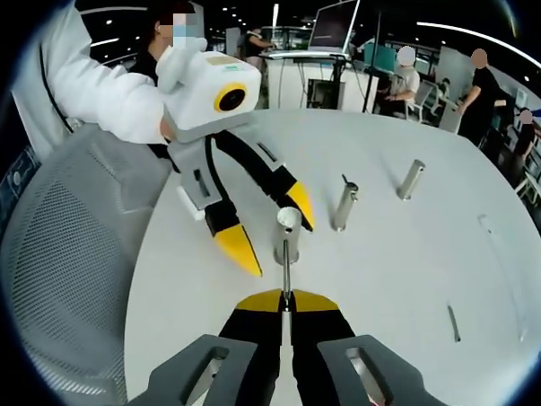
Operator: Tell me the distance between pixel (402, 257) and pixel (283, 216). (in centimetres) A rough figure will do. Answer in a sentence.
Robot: The distance from pixel (402, 257) to pixel (283, 216) is 16 cm.
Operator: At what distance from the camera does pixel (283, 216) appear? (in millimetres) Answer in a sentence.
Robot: Pixel (283, 216) lies at roughly 143 mm from the camera.
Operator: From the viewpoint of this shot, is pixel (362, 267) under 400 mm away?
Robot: yep
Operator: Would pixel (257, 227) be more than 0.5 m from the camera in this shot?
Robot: nope
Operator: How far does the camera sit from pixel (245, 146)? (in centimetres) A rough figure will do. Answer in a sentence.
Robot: The depth of pixel (245, 146) is 17 cm.
